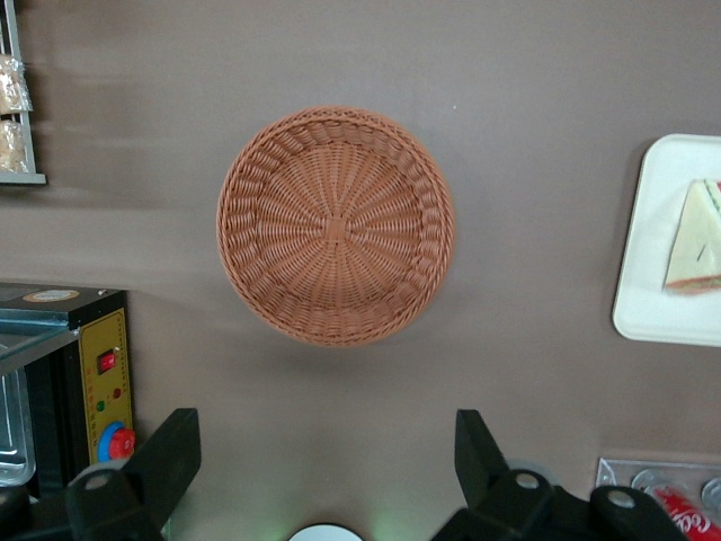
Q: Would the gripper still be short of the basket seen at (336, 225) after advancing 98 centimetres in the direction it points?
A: nope
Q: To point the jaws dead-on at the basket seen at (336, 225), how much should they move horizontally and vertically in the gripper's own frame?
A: 2.1 centimetres left, then 4.9 centimetres up
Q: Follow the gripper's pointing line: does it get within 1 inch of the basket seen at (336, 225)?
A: nope
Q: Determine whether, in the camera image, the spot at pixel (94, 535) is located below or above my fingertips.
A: below
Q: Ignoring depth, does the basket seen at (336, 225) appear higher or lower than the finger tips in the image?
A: higher
